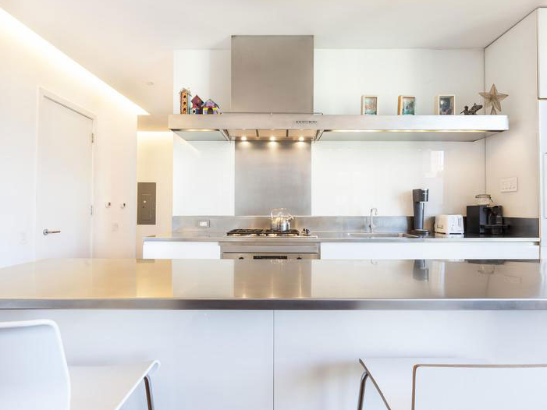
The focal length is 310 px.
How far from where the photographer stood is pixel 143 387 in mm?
1004

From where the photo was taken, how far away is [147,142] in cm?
587

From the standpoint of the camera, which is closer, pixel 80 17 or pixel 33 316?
pixel 33 316

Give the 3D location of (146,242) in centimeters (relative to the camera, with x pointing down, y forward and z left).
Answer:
(30, 249, 102)

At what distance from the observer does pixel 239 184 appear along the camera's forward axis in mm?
3073

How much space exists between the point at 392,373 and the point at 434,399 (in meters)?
0.29

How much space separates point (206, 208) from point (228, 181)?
344 millimetres

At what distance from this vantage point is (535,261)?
1.32 m

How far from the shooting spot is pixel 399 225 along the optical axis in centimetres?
300

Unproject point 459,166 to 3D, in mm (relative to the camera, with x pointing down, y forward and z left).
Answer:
(-376, 3025, -1805)

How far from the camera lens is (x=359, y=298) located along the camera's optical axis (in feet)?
2.33

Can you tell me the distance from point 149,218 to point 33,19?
3.86m

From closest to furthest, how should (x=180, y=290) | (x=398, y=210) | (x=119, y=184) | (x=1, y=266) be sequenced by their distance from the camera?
(x=180, y=290) < (x=1, y=266) < (x=398, y=210) < (x=119, y=184)

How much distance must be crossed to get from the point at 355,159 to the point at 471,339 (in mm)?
2286

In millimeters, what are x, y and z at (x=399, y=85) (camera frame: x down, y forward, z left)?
(-1164, 3019, -1220)

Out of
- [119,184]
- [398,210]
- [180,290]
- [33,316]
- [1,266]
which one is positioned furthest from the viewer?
[119,184]

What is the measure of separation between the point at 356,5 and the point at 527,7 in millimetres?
1316

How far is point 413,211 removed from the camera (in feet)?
9.83

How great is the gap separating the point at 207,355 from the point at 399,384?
549 millimetres

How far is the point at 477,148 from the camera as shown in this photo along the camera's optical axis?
119 inches

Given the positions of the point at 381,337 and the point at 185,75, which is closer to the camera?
the point at 381,337

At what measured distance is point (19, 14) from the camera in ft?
8.03
